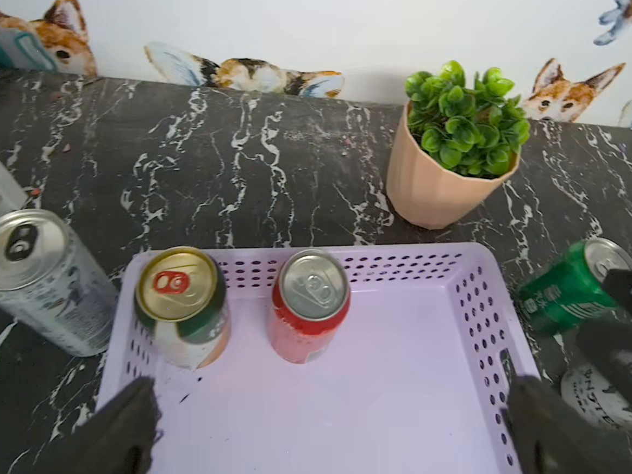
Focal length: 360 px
If I put my fingers on the left side of the silver can at x=32, y=268, from the camera's view, are they between the silver can at x=32, y=268 and the gold-topped can at x=181, y=293?
=> No.
If you faced the camera, which of your ears, left or right, would be farther from the gold-topped can at x=181, y=293?
=> Left.
